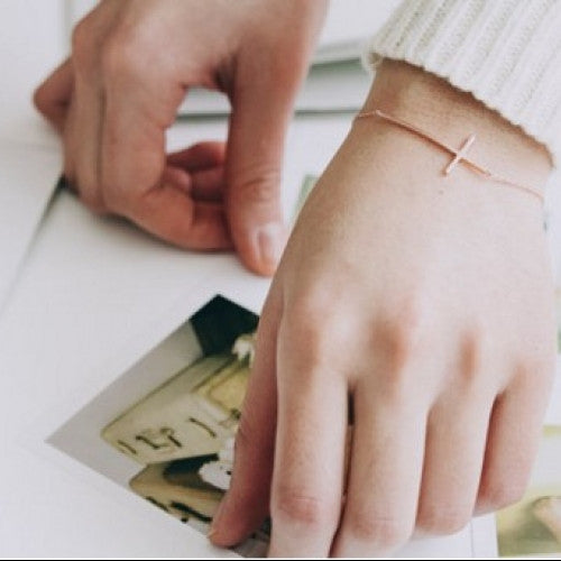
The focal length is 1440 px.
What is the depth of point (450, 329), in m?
0.406
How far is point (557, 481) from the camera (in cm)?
45.7
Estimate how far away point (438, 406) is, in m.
0.406
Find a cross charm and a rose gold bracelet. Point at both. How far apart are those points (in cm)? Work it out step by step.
Cross charm: at (460, 154), depth: about 43.0 cm
Rose gold bracelet: at (453, 152), depth: about 43.0 cm
Gap across the image: about 0.2 cm
Depth gap = 43.0 - 43.0 = 0.0 cm
Distance = sqrt(gap across the image^2 + depth gap^2) = sqrt(0.2^2 + 0.0^2) = 0.2 cm
